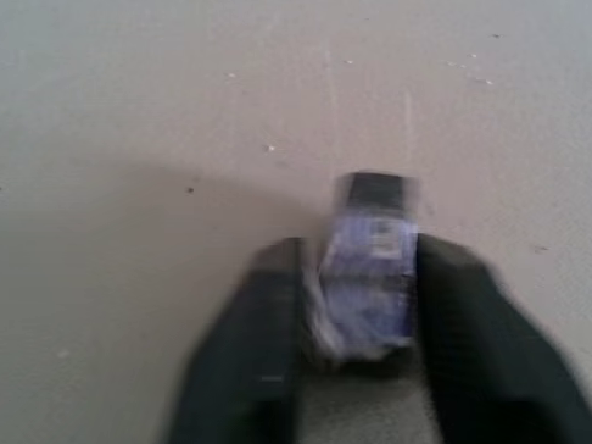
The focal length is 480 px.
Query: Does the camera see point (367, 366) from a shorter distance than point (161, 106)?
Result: yep
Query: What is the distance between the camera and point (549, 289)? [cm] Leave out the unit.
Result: 10.3
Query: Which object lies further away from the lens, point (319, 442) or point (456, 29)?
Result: point (456, 29)
